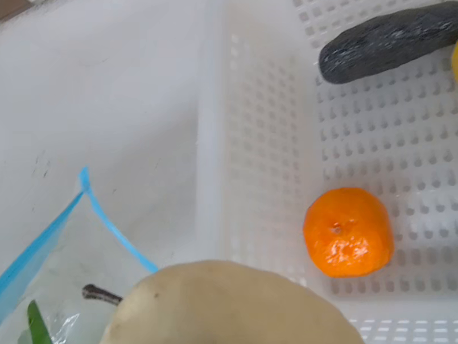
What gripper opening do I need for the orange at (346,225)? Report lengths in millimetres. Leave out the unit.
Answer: 54
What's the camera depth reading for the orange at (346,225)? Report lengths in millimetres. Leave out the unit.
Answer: 241
